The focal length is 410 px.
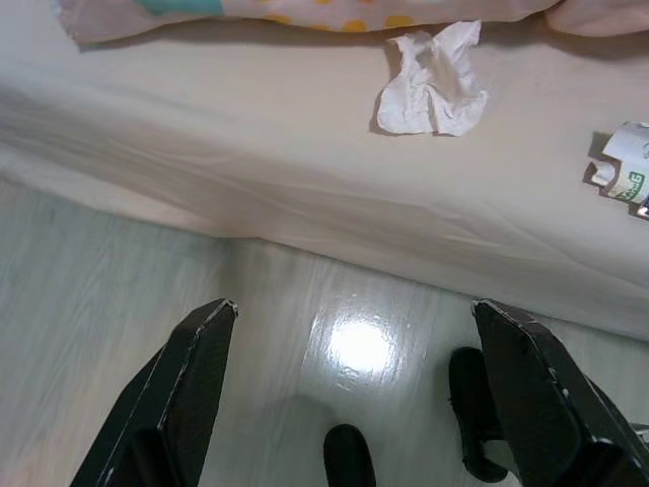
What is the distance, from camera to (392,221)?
0.326 m

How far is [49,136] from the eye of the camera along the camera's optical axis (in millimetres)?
353

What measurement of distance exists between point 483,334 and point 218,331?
68mm

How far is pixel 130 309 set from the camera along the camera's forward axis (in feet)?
2.119

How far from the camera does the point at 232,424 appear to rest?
62.2 cm

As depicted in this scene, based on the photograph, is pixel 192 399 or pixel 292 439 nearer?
pixel 192 399

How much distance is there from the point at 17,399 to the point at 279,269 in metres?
0.440

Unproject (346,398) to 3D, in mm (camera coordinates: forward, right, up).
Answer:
(636, 28, -240)

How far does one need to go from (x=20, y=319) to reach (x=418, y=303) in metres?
0.623

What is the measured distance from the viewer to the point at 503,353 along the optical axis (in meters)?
0.095

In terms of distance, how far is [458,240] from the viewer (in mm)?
325

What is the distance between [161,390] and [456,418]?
2.164 ft

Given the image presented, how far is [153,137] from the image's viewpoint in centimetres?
30.5

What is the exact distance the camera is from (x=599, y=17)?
0.260 metres

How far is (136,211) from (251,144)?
0.757 feet

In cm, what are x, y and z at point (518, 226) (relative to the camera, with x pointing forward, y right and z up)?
(28.7, 13.3, 1.1)

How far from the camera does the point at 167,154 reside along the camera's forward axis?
0.322 metres

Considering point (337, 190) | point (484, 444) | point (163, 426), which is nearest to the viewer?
point (163, 426)

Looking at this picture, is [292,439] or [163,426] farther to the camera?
[292,439]

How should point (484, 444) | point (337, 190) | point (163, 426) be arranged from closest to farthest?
point (163, 426), point (337, 190), point (484, 444)

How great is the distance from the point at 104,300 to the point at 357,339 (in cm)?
40.2

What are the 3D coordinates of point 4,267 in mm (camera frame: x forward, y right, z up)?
(646, -510, -39)

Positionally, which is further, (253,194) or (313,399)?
(313,399)
